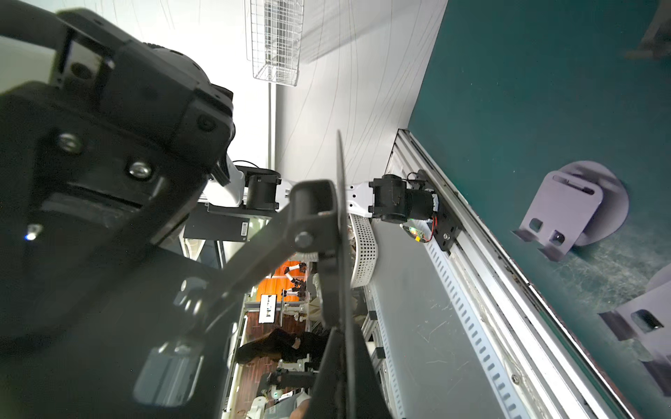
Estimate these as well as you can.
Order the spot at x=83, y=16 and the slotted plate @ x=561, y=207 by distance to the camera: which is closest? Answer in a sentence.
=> The spot at x=83, y=16 is closer.
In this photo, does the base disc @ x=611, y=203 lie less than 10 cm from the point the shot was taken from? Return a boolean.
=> False
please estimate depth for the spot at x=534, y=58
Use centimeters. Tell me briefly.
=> Approximately 32.5 cm.
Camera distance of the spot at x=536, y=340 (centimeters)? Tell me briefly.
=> 29.0 cm or so.
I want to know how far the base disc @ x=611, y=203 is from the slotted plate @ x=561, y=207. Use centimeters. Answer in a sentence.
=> I get 3.7 cm.
